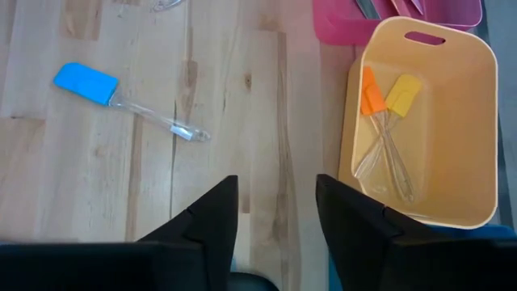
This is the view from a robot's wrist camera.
### Suppose someone pokes the yellow spatula near (401, 95) so it slides left in the picture; does it go away from the centre or toward the centre of the frame?
(a) away from the centre (b) toward the centre
b

### If the robot's leftward approach in the camera view was meant to end in line with the orange spatula near (369, 102), which error did it make, overshot or stopped short?
(a) stopped short (b) overshot
b

### Would nudging the orange spatula near (369, 102) a little to the right in the camera's view make the gap between the orange spatula near (369, 102) and the gripper larger or smaller?
(a) smaller (b) larger
b

